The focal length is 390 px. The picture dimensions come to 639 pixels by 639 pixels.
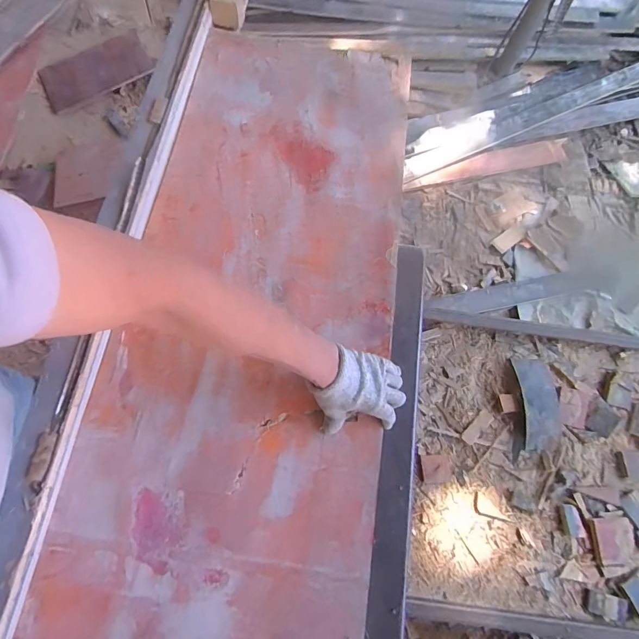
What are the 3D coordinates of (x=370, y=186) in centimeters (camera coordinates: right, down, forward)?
(9.7, -25.4, 73.7)

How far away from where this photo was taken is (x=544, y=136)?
1632 millimetres

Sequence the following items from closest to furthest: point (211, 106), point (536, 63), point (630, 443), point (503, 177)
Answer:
point (630, 443) → point (211, 106) → point (503, 177) → point (536, 63)

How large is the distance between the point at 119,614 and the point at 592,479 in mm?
762

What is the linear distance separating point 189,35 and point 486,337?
852 mm

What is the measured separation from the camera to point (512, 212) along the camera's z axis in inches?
59.24

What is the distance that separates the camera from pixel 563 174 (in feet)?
5.24

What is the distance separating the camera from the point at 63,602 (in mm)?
518

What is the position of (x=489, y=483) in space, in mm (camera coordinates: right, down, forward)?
(289, 280, 658)

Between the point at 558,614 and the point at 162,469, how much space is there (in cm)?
63.1

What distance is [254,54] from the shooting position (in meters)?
0.85

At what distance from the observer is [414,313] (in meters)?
0.66

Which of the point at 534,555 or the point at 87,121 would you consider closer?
the point at 534,555

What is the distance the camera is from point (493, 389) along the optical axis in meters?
0.71

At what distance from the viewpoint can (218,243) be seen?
2.269ft

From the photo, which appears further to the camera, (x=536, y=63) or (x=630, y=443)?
(x=536, y=63)

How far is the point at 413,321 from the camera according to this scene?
66.0 cm

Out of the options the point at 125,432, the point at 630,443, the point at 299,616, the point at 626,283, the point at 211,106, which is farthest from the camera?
the point at 626,283

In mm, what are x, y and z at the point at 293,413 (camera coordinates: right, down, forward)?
(-41, 146, 599)

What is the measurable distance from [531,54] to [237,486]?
2.12 metres

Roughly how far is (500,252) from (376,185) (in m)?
0.93

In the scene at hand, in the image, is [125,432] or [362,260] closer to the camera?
[125,432]

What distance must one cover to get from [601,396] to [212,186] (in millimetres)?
820
